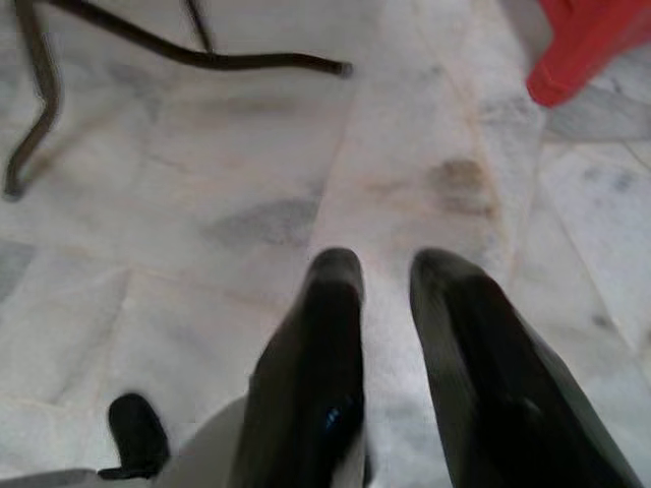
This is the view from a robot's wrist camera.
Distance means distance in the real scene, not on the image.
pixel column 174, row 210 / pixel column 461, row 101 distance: 21 inches.
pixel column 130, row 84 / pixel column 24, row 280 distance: 16 inches.
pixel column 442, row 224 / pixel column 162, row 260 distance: 19 inches.
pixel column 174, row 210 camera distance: 28 inches.
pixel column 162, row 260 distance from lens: 27 inches.
